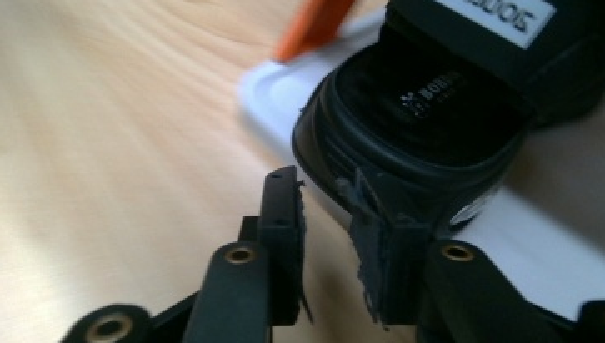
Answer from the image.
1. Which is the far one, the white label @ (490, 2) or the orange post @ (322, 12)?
The orange post
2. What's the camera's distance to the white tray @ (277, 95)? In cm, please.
Roughly 16.3 centimeters
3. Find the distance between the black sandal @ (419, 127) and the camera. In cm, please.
Roughly 9.8 centimeters
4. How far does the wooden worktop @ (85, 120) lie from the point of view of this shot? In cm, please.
Roughly 15.5 centimeters
